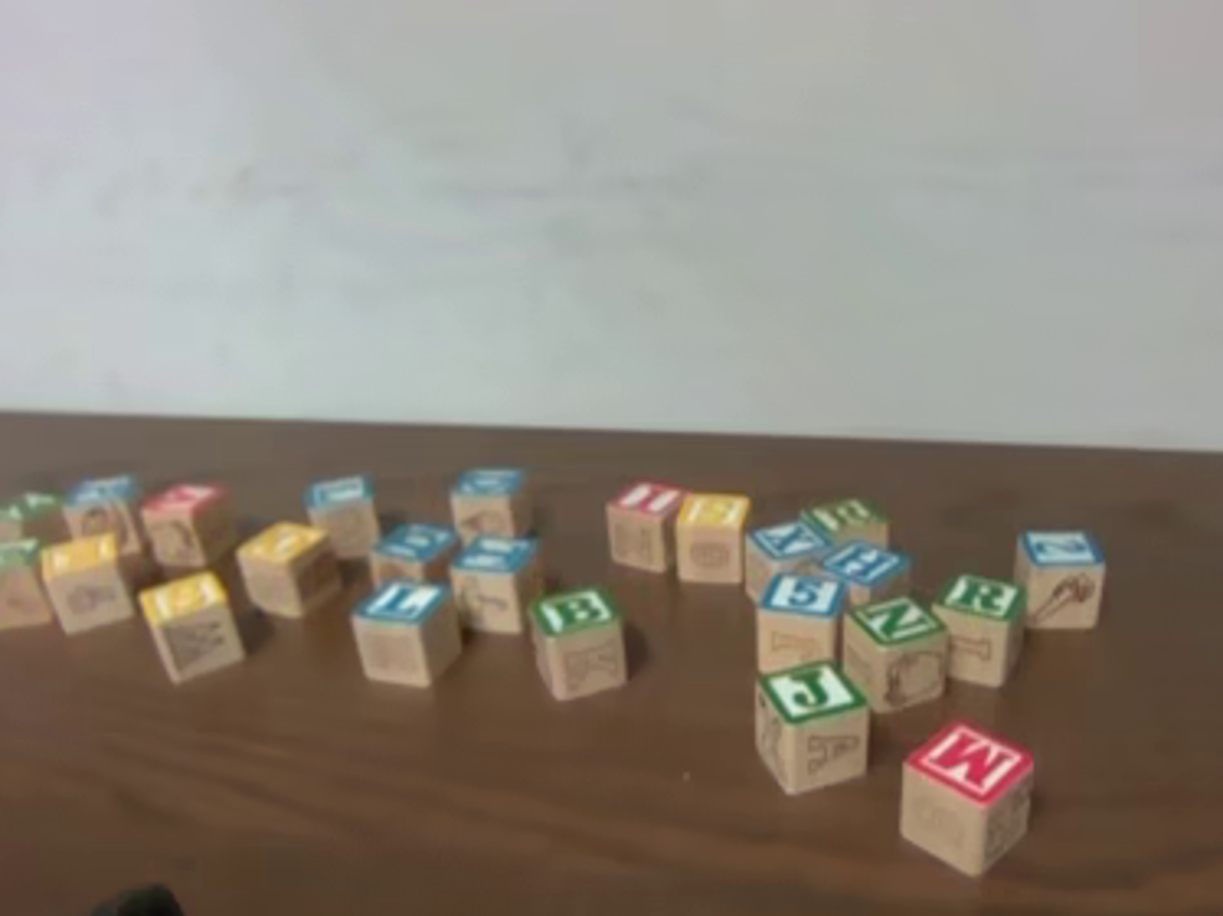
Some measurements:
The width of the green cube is 3.8 cm.
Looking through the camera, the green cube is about 34.6 cm away.
